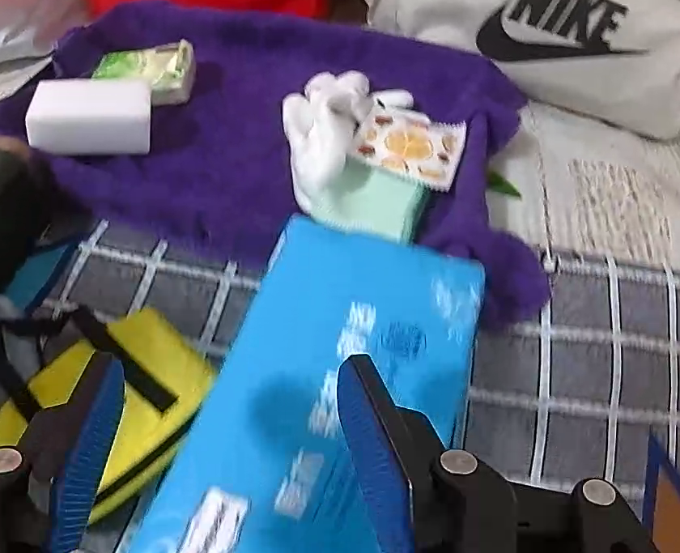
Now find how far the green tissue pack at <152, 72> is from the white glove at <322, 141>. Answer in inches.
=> 6 in
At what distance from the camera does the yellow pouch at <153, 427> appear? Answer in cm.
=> Looks like 19 cm.
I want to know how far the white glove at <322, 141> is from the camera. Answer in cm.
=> Around 27 cm.
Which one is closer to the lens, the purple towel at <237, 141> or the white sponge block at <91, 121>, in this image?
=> The white sponge block is the nearer one.
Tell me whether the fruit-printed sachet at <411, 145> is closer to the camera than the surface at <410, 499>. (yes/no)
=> No.
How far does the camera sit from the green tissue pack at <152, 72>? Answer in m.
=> Roughly 0.32 m from the viewpoint.
